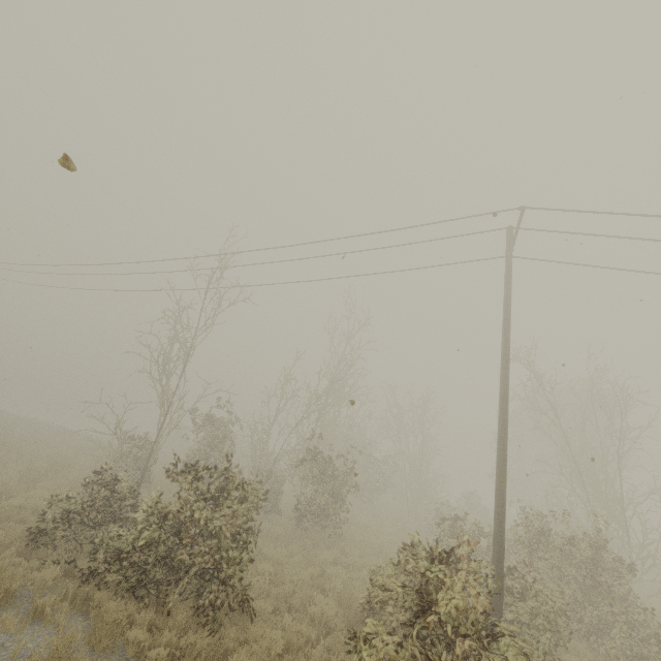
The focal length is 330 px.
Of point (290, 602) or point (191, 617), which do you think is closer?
point (191, 617)

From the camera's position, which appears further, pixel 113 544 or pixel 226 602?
pixel 113 544

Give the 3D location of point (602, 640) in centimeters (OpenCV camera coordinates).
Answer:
(752, 858, 913)

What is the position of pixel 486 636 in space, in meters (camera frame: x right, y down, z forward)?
(2.35, 4.59, 4.96)

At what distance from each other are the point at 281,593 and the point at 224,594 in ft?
8.19

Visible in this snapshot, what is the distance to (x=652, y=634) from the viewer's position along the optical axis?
8.80 metres

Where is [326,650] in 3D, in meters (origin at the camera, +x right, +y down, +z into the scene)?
(-0.08, 7.18, 7.42)

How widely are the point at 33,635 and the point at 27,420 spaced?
109ft

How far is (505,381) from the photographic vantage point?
945 centimetres

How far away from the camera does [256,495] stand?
8680 mm

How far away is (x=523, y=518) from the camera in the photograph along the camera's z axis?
1479 cm

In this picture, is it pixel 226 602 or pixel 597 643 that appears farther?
pixel 597 643

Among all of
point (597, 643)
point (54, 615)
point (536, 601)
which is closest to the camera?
point (54, 615)

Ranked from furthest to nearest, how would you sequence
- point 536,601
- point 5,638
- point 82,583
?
1. point 536,601
2. point 82,583
3. point 5,638

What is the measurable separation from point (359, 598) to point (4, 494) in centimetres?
1300

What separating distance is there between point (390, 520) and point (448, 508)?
12.5 feet

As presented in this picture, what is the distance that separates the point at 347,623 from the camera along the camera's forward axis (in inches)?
332

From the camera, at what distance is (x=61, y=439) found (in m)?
25.7

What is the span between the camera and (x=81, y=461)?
19.2 meters

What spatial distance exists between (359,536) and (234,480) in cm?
1076

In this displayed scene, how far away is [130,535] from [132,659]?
236 cm

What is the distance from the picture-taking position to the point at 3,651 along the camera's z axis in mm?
5520

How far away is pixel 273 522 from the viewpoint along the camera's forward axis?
15.1m
